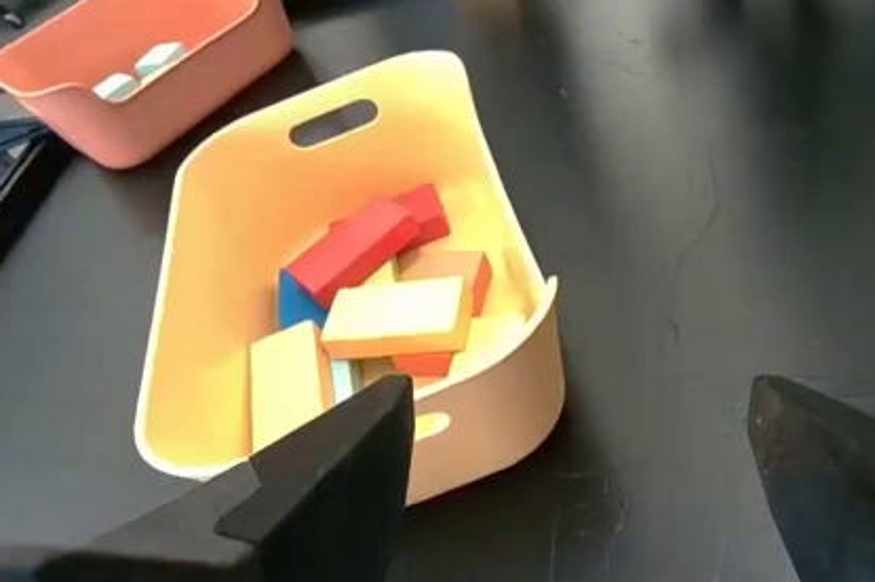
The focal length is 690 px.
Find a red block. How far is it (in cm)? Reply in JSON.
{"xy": [370, 237], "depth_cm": 32.9}
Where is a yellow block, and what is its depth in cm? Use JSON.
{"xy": [393, 319], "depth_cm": 28.5}
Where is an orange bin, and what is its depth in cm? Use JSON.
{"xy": [201, 1], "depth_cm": 61.8}
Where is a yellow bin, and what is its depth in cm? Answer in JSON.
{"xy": [266, 188], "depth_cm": 35.4}
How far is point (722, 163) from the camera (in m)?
0.340
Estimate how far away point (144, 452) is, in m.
0.204
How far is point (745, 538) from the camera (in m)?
0.221
